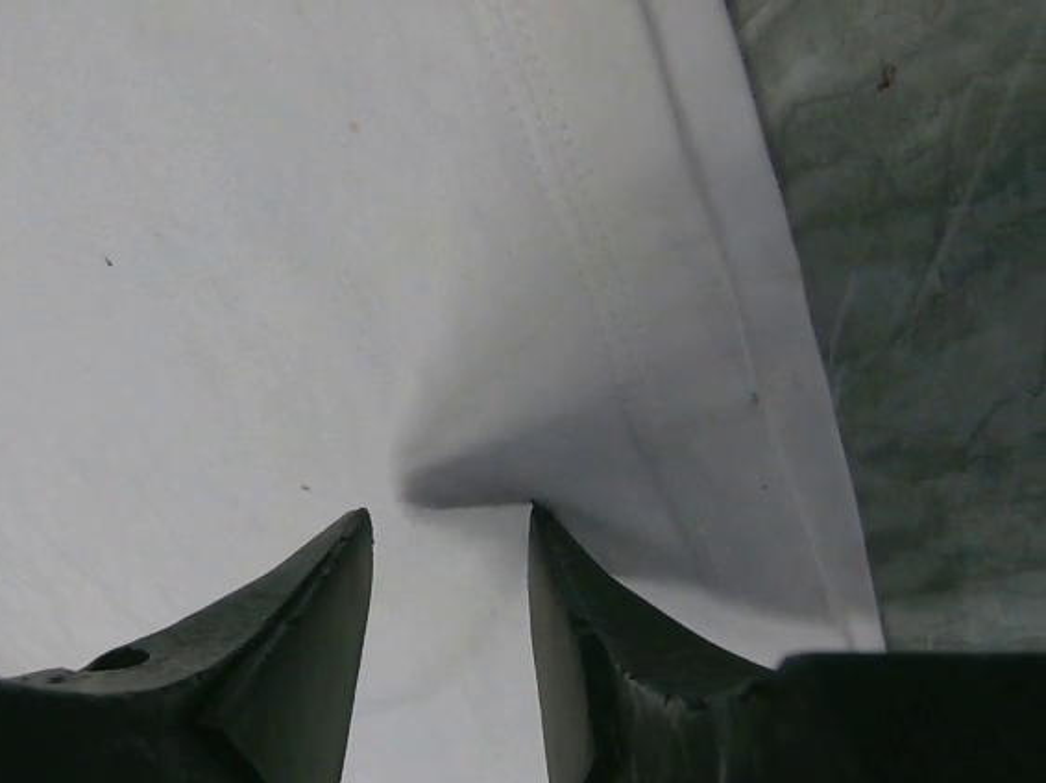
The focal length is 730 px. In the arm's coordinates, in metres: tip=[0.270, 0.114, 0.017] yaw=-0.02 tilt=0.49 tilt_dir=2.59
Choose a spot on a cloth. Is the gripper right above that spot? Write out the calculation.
Cloth: at (231, 272)
Going straight down, the gripper lands at: (468, 502)
Offset right in the picture ≈ -0.052 m
Offset up in the picture ≈ 0.043 m
Picture right, in the arm's axes = (cos(yaw), sin(yaw)) = (cos(-0.02), sin(-0.02)) = (1.000, -0.020)
Picture up, in the arm's axes = (-sin(yaw), cos(yaw)) = (0.020, 1.000)
Move = offset right · picture right + offset up · picture up = -0.052 · (1.000, -0.020) + 0.043 · (0.020, 1.000) = (-0.051, 0.044) m
Goal = tip + move = (0.270, 0.114) + (-0.051, 0.044) = (0.219, 0.158) m
Length of the move = √((-0.051)² + 0.044²) = 0.067 m
Lined up (within 0.02 m)? 0.067 ≥ 0.02, so no
